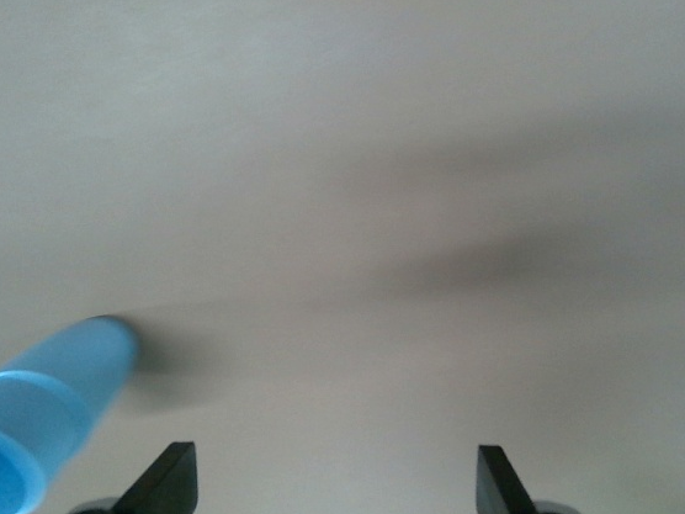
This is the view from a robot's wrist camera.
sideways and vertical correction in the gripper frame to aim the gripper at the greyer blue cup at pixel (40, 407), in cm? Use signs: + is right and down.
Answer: -19.9, 3.5
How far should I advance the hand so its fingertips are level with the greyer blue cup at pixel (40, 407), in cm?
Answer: 13.4
